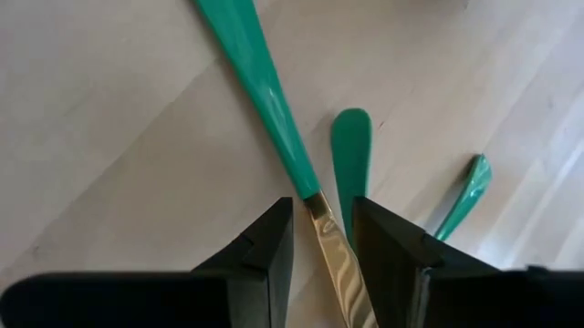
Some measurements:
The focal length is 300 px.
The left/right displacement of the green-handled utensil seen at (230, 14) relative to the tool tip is 3 cm to the left.
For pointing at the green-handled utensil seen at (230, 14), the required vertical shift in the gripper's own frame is up.
